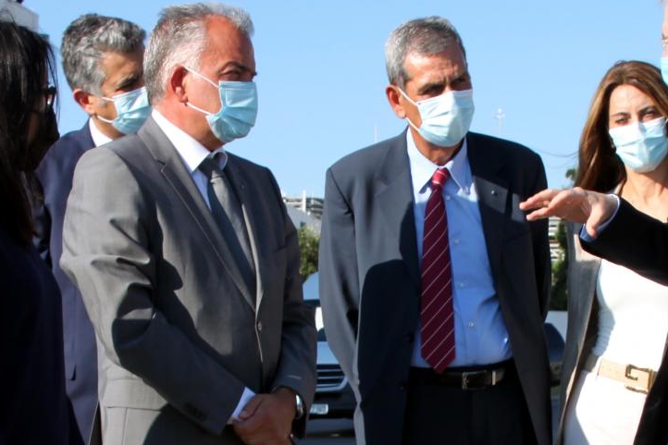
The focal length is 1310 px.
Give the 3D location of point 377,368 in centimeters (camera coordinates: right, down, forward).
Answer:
(15, 50, 448)

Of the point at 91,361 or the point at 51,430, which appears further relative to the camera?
the point at 91,361

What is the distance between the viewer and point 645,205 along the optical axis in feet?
16.5

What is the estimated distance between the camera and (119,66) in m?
5.18

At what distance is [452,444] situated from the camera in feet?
14.5

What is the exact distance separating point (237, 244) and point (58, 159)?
1.26 meters

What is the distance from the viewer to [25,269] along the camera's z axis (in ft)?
10.8

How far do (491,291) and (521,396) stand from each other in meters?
0.38

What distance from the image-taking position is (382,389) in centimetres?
445

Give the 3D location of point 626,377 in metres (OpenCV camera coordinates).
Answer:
(1.06, 0.56, 4.70)

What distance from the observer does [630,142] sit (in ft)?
16.0

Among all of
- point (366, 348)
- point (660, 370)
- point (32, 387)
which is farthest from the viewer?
point (366, 348)

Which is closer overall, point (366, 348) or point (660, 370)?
point (660, 370)

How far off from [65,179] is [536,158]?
1.73 m

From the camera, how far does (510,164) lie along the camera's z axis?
4805 mm

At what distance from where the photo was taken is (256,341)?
3938 millimetres

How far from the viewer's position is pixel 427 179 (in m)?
4.77

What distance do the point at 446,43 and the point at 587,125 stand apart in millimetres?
715

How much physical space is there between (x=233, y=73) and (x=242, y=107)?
117mm

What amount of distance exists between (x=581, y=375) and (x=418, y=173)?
38.4 inches

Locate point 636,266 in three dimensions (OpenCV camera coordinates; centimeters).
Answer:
(99, 15, 427)

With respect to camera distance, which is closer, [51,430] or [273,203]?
[51,430]

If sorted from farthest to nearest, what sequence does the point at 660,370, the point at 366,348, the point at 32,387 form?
the point at 366,348 → the point at 660,370 → the point at 32,387
